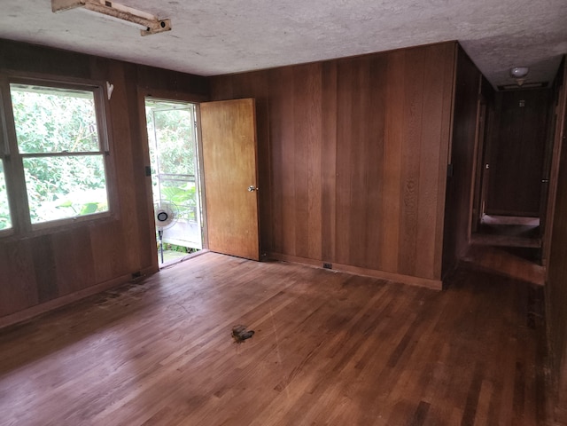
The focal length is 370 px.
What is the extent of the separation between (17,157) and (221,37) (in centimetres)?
202

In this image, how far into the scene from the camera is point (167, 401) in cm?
215

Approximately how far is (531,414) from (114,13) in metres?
3.38

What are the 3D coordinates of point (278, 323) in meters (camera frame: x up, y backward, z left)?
(-0.92, -3.06, 0.04)

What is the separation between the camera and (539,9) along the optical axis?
8.27ft

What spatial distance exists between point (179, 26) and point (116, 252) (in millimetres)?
2404

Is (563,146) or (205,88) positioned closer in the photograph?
(563,146)

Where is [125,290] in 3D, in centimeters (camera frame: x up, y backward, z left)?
(-81, -384, 166)

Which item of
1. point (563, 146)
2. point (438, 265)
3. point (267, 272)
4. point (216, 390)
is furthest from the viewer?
point (267, 272)

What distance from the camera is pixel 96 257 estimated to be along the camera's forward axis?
12.3ft

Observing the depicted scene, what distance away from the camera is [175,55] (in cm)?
368

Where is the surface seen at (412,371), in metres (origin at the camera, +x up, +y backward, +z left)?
(-1.03, -2.39, -0.84)

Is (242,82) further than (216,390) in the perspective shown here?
Yes

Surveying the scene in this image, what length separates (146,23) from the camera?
2521mm

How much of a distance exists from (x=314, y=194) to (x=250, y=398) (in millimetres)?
2649

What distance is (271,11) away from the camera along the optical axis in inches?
98.3

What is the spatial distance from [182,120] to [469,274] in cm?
464

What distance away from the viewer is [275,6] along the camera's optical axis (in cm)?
240

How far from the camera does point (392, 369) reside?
94.9 inches

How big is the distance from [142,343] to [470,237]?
193 inches

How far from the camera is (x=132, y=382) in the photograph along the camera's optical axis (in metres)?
2.33

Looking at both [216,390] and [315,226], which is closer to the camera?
[216,390]

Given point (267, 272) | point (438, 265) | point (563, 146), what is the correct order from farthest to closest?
point (267, 272), point (438, 265), point (563, 146)
